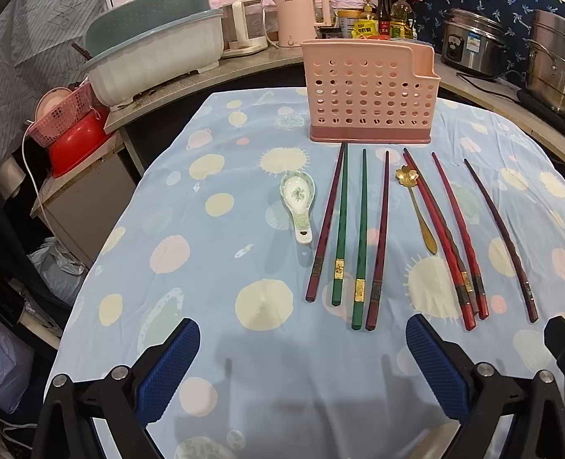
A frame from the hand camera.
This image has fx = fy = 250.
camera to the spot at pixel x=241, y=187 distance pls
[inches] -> 11.7 inches
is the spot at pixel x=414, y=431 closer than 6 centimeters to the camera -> no
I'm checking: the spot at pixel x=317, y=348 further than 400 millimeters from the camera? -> no
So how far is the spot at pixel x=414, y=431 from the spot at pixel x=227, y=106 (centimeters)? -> 57.7 centimeters
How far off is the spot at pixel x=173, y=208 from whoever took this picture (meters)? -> 0.289 meters
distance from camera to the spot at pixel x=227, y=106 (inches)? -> 19.0 inches
